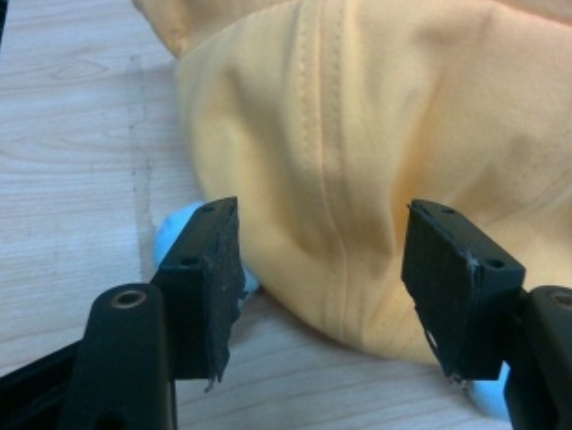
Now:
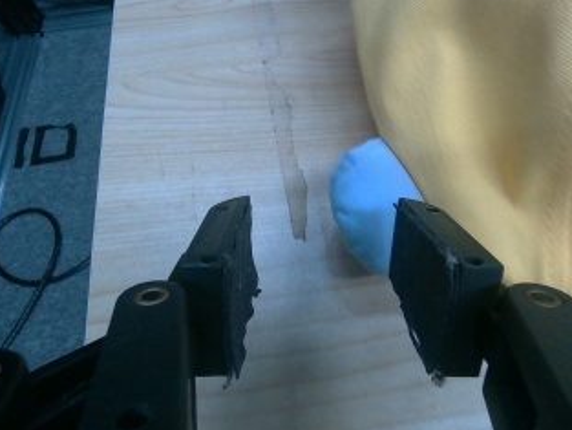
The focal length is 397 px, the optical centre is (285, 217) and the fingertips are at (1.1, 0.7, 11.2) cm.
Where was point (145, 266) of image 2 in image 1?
[5, 321]
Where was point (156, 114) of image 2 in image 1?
[27, 178]
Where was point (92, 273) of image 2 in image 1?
out of view
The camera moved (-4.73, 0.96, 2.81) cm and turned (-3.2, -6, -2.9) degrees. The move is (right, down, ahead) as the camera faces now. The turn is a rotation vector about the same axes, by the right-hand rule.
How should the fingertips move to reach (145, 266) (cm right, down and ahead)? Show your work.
In image 1: (5, 321)
Lens distortion: small
Without the rotation = (5, 321) rotated by (3.2, 6, 2.9) degrees = (62, 280)
Shift in x = 62 − 145 = -83 px
Pixels from centre = 62 − 285 = -223 px
Depth = (focal length × move right − pixels from centre × move ahead) ÷ shift = (397 × (-4.73) − (-223) × 2.81) ÷ (-83) = (-1877.81 − (-626.63)) ÷ (-83) = -1251.18 ÷ (-83) = 15.1 cm
Right of the camera = (x − centre x) × depth ÷ focal length = (145 − 285) × 15.1 ÷ 397 = -5.3 cm
Down from the camera = (y − centre y) × depth ÷ focal length = (266 − 217) × 15.1 ÷ 397 = 1.9 cm
From the fingertips = (right, down, depth) − fingertips = (-5.3, 1.9, 15.1) − (1.1, 0.7, 11.2) = (-6.4, 1.2, 3.9) cm
Between the fingers? no
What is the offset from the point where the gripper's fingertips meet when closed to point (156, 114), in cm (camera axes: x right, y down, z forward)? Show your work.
In image 1: (27, 178)
Lens distortion: small
Without the rotation = (27, 178) rotated by (3.2, 6, 2.9) degrees = (84, 147)
Shift in x = 84 − 156 = -72 px
Pixels from centre = 84 − 285 = -201 px
Depth = (focal length × move right − pixels from centre × move ahead) ÷ shift = (397 × (-4.73) − (-201) × 2.81) ÷ (-72) = (-1877.81 − (-564.81)) ÷ (-72) = -1313 ÷ (-72) = 18.2 cm
Right of the camera = (x − centre x) × depth ÷ focal length = (156 − 285) × 18.2 ÷ 397 = -5.9 cm
Down from the camera = (y − centre y) × depth ÷ focal length = (114 − 217) × 18.2 ÷ 397 = -4.7 cm
From the fingertips = (right, down, depth) − fingertips = (-5.9, -4.7, 18.2) − (1.1, 0.7, 11.2) = (-7.0, -5.4, 7.0) cm
Between the fingers? no
